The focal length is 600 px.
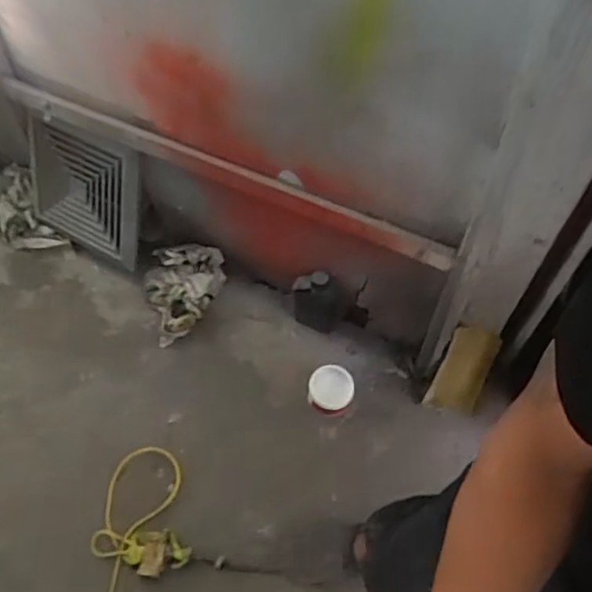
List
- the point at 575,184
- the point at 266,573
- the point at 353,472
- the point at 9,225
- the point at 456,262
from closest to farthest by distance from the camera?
the point at 575,184 → the point at 456,262 → the point at 266,573 → the point at 353,472 → the point at 9,225

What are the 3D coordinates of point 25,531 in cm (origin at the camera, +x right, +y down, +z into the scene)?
(-59.4, 51.7, 131.4)

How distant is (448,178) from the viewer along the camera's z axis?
104.1 centimetres

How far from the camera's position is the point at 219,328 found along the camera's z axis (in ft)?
4.845

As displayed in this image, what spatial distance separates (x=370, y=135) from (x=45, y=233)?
1.010 metres

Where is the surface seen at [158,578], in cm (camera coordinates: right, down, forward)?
(-28.0, 57.4, 121.7)

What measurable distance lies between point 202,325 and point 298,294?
0.269m

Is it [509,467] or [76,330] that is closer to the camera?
[509,467]

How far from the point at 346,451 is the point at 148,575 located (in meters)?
0.501

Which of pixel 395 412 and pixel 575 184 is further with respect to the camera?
pixel 395 412

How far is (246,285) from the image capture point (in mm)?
1529

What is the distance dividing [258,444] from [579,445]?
1091mm

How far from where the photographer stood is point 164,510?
1.284 metres

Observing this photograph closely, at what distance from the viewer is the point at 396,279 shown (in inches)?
48.22

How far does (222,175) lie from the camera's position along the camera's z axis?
123.7 centimetres

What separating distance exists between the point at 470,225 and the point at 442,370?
42.8 cm

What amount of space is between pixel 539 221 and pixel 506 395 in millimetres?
501

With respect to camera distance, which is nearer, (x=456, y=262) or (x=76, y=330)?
(x=456, y=262)

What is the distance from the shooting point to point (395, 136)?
3.248 ft

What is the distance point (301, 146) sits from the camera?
41.37 inches

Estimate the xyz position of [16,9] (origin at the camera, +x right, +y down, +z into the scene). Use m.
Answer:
(-0.575, -0.591, 1.232)

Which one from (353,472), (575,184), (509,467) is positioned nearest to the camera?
(509,467)

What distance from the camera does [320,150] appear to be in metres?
1.043
